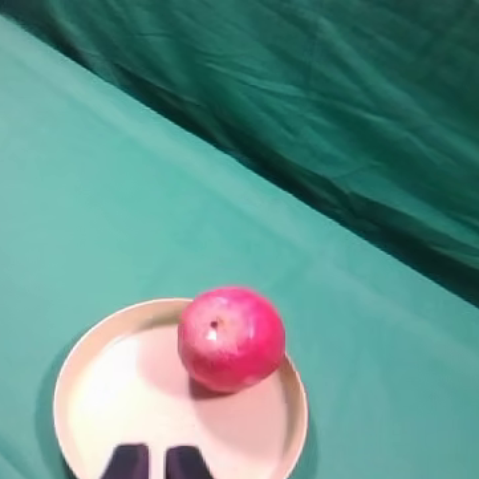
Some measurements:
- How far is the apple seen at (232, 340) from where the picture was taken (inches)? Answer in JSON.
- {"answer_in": 16.6}
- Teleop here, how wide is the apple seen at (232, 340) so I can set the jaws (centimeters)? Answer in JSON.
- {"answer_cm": 7.2}
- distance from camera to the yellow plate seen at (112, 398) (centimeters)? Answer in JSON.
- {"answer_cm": 47.2}
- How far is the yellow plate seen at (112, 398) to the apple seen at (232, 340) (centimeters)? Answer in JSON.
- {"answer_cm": 10.5}
